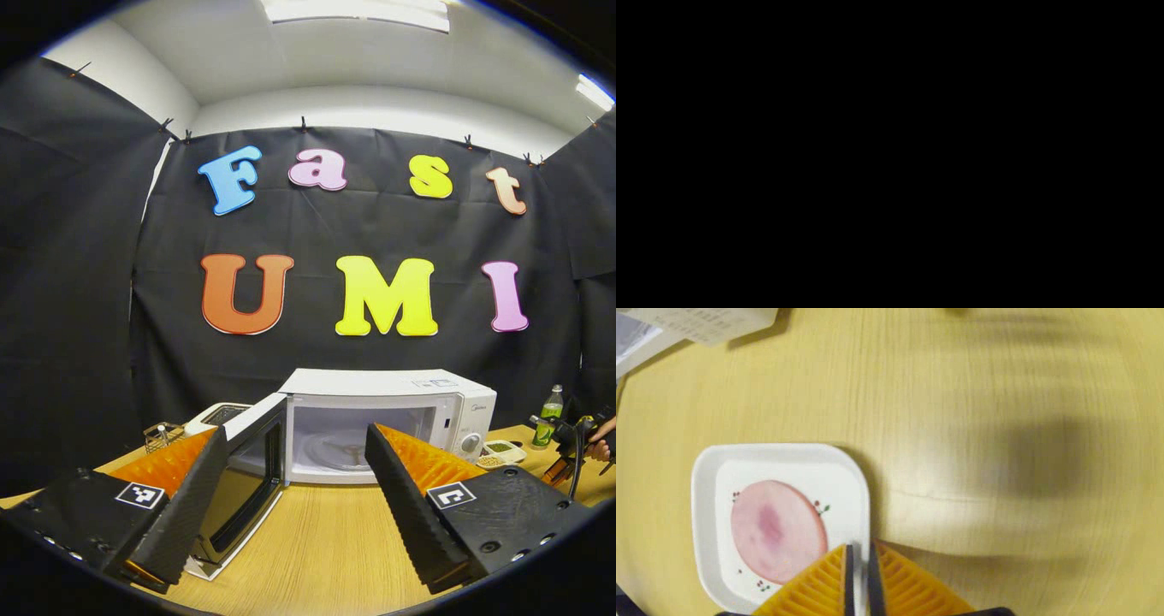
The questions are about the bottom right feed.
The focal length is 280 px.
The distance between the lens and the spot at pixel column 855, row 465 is fourteen centimetres.
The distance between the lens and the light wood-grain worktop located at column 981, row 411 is fourteen centimetres.
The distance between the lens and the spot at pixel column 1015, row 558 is thirteen centimetres.
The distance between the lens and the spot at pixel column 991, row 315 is fourteen centimetres.
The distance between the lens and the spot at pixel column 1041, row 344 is thirteen centimetres.
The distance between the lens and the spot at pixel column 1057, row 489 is thirteen centimetres.
